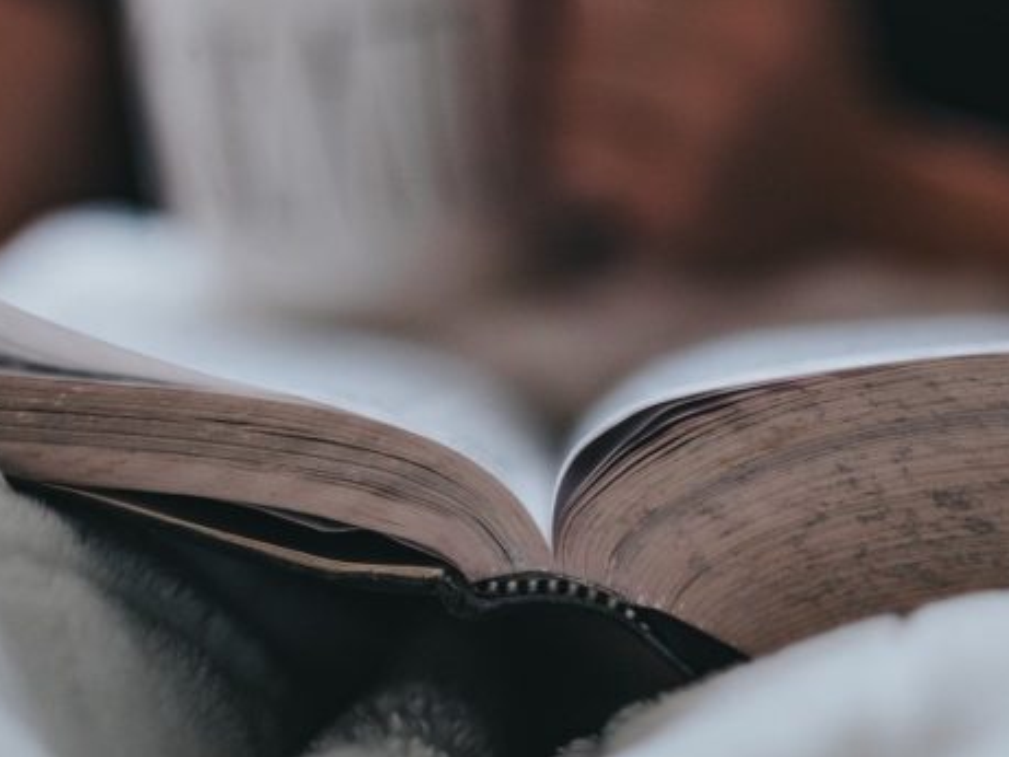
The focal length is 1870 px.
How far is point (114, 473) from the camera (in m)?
0.25
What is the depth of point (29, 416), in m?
0.25
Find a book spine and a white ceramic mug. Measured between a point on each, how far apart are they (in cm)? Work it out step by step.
Book spine: pixel (598, 602), depth ≈ 25.5 cm
White ceramic mug: pixel (333, 44), depth ≈ 39.9 cm
Difference across the image ≈ 10.8 cm
Depth difference = 39.9 - 25.5 = 14.4 cm
Distance = sqrt(difference across the image^2 + depth difference^2) = sqrt(10.8^2 + 14.4^2) = 18.0 cm
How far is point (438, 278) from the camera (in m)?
0.43
